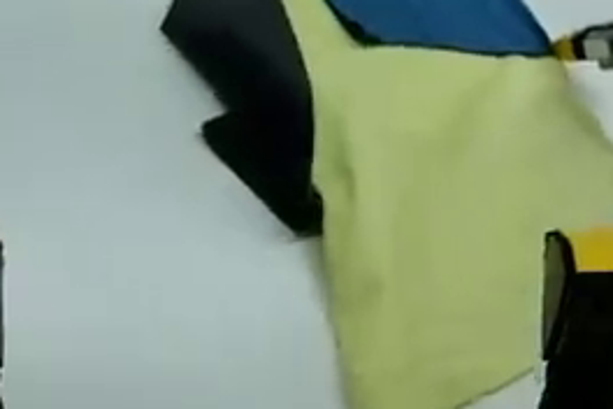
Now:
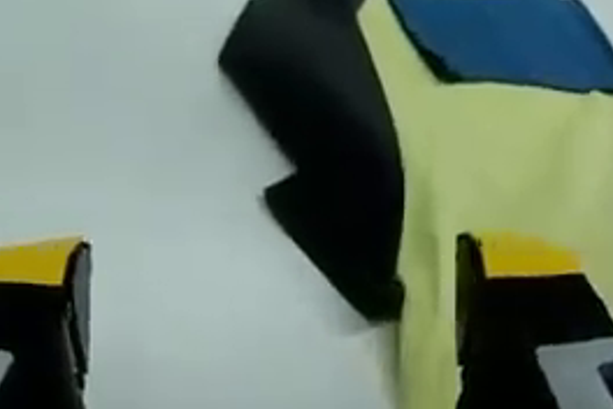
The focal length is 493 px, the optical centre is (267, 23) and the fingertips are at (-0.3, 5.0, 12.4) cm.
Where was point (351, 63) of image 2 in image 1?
[274, 32]
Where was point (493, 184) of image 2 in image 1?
[407, 129]
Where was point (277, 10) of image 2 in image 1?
out of view
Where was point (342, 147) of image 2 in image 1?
[266, 96]
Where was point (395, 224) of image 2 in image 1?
[309, 154]
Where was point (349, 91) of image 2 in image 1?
[272, 54]
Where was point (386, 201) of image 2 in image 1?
[304, 131]
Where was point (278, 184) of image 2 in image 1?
[214, 120]
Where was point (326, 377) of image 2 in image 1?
[260, 287]
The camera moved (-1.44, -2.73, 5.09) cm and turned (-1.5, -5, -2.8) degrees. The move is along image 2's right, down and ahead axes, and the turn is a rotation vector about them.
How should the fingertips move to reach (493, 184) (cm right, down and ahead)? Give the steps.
Match in image 1: (407, 129)
Lens distortion: too large to triangulate
Estimated depth: about 25.7 cm
Right of the camera: about 13.3 cm
Down from the camera: about 9.5 cm
Offset = (right, down, depth) - fingertips = (13.3, 9.5, 25.7) - (-0.3, 5.0, 12.4) = (13.6, 4.5, 13.3) cm
Between the fingers? no
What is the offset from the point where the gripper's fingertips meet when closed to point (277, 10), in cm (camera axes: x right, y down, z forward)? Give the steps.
Match in image 1: out of view, so can't triangulate
Estimated depth: about 29.9 cm
Right of the camera = (x - centre x) * depth / focal length = (277 - 267) * 29.9 / 493 = 0.6 cm
Down from the camera = (y - centre y) * depth / focal length = (10 - 23) * 29.9 / 493 = -0.8 cm
Offset = (right, down, depth) - fingertips = (0.6, -0.8, 29.9) - (-0.3, 5.0, 12.4) = (0.9, -5.8, 17.5) cm
Between the fingers? no
